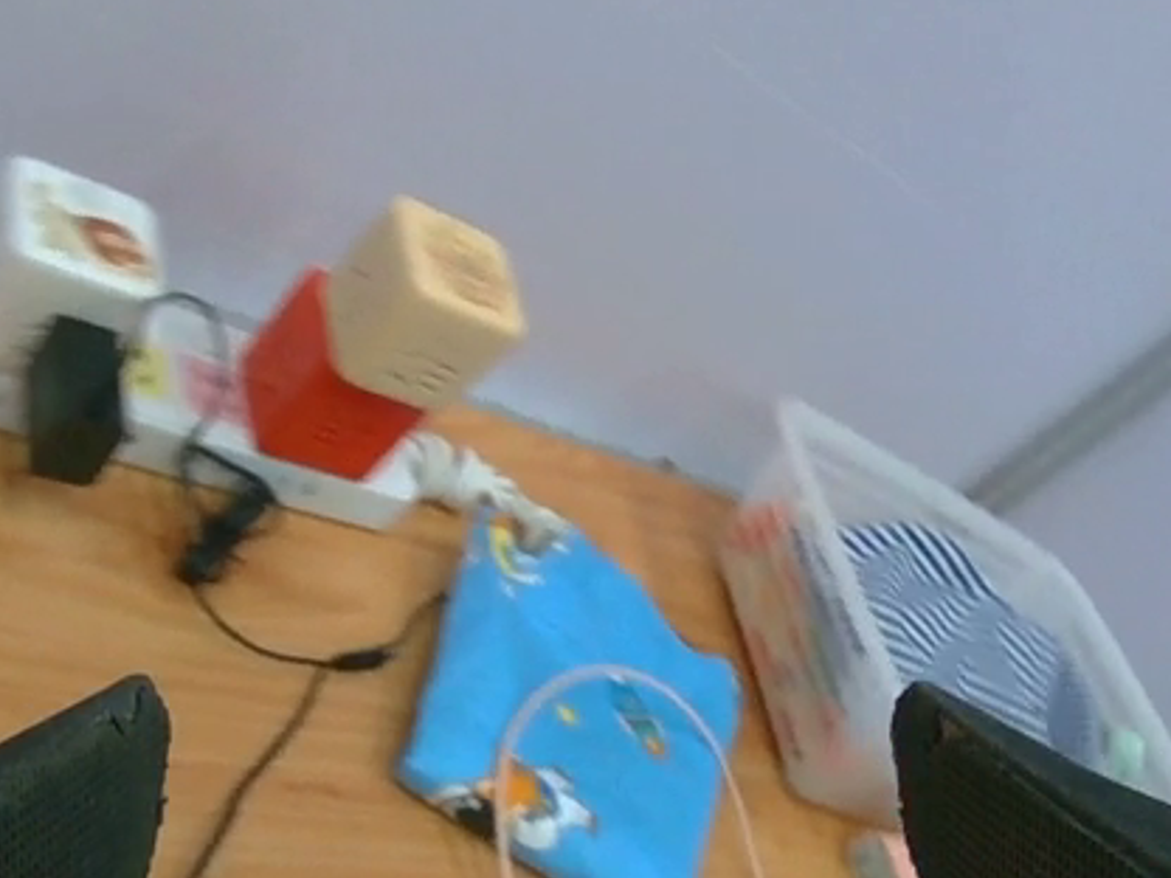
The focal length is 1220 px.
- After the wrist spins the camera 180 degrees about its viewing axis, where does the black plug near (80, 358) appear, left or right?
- Right.
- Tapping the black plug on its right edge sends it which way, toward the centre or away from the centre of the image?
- Away from the centre.
